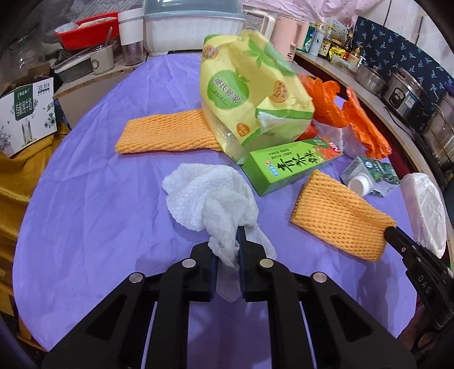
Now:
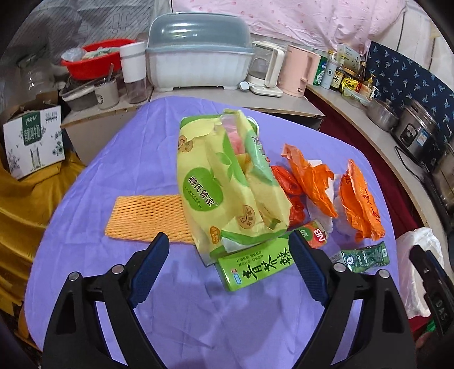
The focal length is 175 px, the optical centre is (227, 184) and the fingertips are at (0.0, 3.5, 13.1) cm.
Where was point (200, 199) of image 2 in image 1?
[226, 97]
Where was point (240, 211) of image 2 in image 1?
[271, 91]
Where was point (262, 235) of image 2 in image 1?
[295, 111]
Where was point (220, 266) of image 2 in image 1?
[253, 160]
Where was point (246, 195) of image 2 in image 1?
[277, 74]
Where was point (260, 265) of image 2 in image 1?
[291, 160]
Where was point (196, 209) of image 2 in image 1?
[222, 107]
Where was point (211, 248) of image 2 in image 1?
[242, 140]
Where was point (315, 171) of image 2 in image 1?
[323, 84]
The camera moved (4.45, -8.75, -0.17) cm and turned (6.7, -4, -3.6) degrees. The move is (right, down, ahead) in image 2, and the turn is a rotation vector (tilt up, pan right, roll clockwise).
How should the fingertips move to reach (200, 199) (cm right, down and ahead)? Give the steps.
Match in image 1: (226, 97)
Lens distortion: too large to triangulate
Depth by eye: about 18.0 cm
Right of the camera = (x - centre x) * depth / focal length = (200 - 227) * 18.0 / 175 = -2.8 cm
Down from the camera = (y - centre y) * depth / focal length = (199 - 184) * 18.0 / 175 = 1.5 cm
From the fingertips = (right, down, depth) - fingertips = (-2.8, 1.5, 18.0) - (0.0, 3.5, 13.1) = (-2.8, -2.0, 4.9) cm
Between the fingers? no
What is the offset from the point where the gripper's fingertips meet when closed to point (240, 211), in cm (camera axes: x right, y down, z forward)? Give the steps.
Match in image 1: (271, 91)
Lens distortion: too large to triangulate
Depth by eye: about 14.0 cm
Right of the camera = (x - centre x) * depth / focal length = (240 - 227) * 14.0 / 175 = 1.0 cm
Down from the camera = (y - centre y) * depth / focal length = (211 - 184) * 14.0 / 175 = 2.2 cm
From the fingertips = (right, down, depth) - fingertips = (1.0, 2.2, 14.0) - (0.0, 3.5, 13.1) = (1.0, -1.3, 0.9) cm
Between the fingers? maybe
